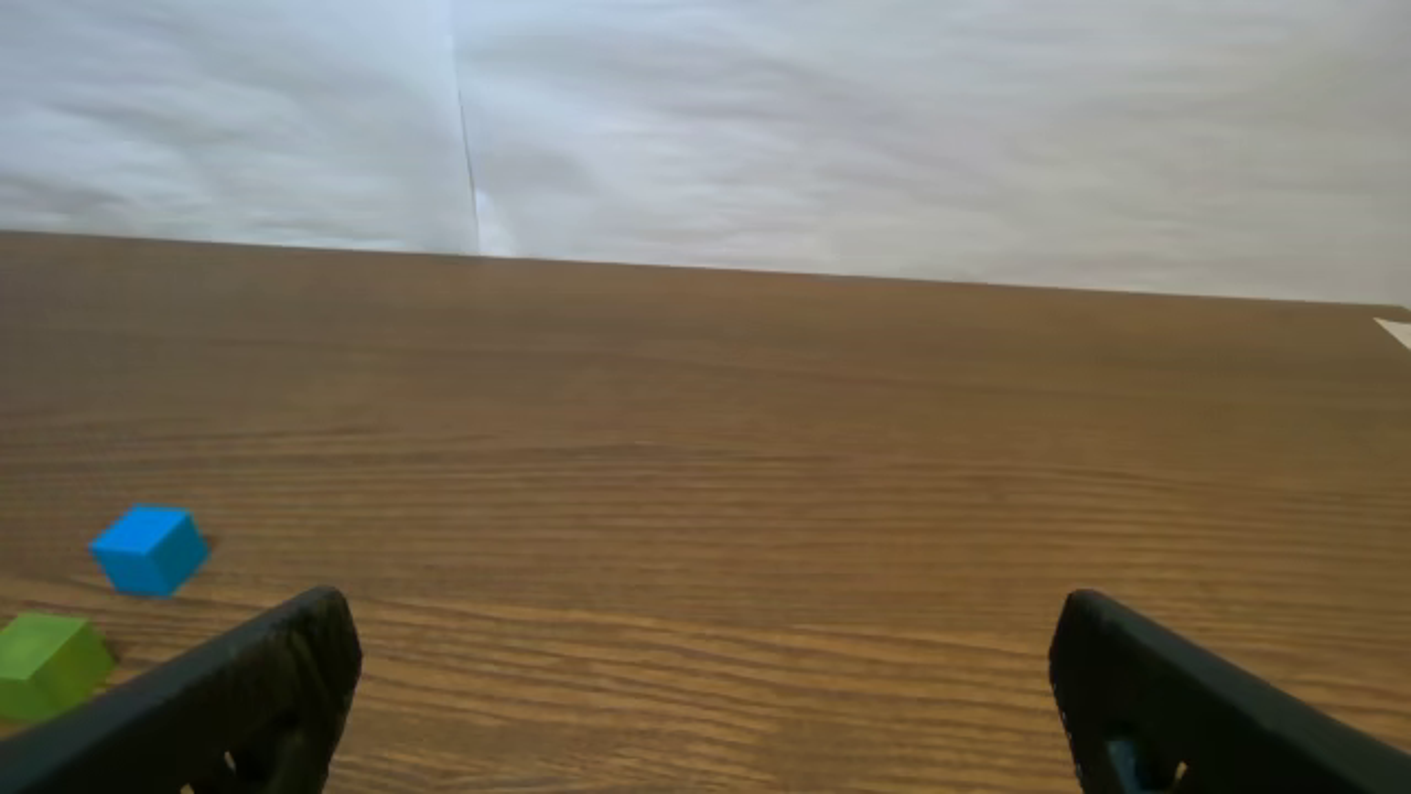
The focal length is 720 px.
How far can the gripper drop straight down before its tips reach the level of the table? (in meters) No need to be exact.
0.17 m

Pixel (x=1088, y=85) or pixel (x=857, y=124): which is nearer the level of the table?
Pixel (x=857, y=124)

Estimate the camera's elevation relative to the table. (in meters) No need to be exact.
0.25 m

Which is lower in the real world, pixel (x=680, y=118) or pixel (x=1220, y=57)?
Pixel (x=680, y=118)

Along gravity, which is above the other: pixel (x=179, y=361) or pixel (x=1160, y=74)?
Pixel (x=1160, y=74)

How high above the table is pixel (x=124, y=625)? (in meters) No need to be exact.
0.00 m

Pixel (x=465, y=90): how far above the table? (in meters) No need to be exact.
0.14 m

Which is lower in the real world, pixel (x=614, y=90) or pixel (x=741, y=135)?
Pixel (x=741, y=135)

